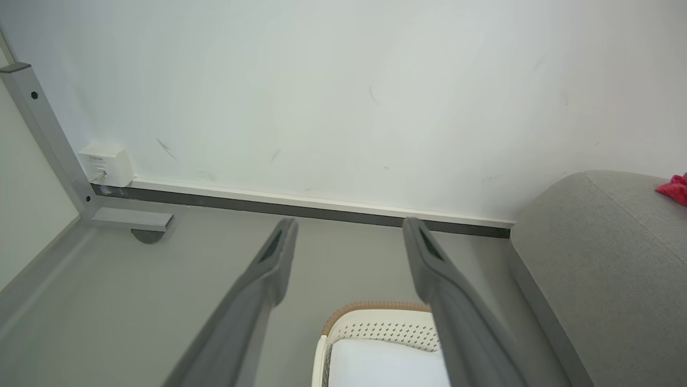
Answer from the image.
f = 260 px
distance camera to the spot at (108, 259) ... 0.569 meters
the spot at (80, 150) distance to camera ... 0.591 meters
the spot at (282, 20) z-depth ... 0.470 meters
